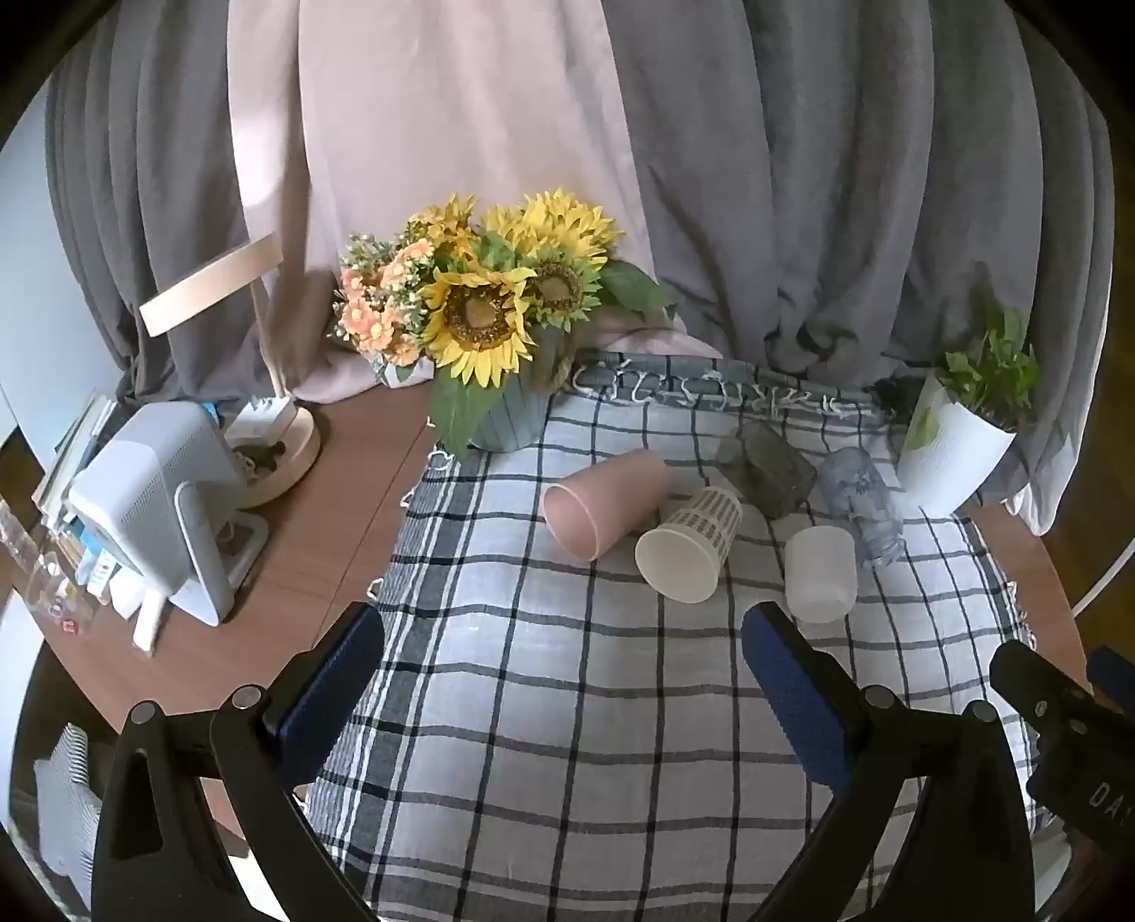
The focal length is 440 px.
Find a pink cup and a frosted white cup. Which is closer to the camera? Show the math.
Pink cup: at (604, 501), depth ≈ 35.1 cm
Frosted white cup: at (821, 573), depth ≈ 30.0 cm
Depths: 30.0 < 35.1
Closer to the camera: frosted white cup
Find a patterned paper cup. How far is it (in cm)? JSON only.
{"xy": [692, 543], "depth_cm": 31.3}
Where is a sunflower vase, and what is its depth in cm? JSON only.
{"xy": [497, 320], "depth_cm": 30.6}
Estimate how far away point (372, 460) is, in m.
0.493
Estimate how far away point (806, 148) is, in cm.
29.7
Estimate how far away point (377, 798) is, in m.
0.230
